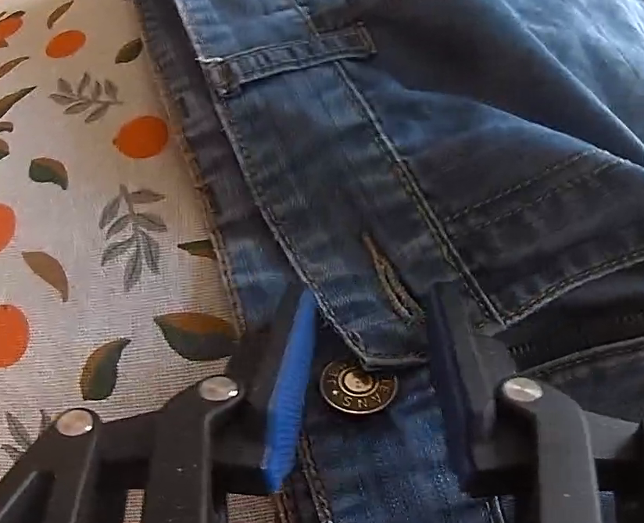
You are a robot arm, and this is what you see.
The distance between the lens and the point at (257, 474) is 7.1 cm.
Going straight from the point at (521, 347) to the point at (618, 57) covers 13.7 cm.
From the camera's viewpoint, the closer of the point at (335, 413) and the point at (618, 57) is the point at (335, 413).
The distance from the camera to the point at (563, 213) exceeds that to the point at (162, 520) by 6.0 cm.
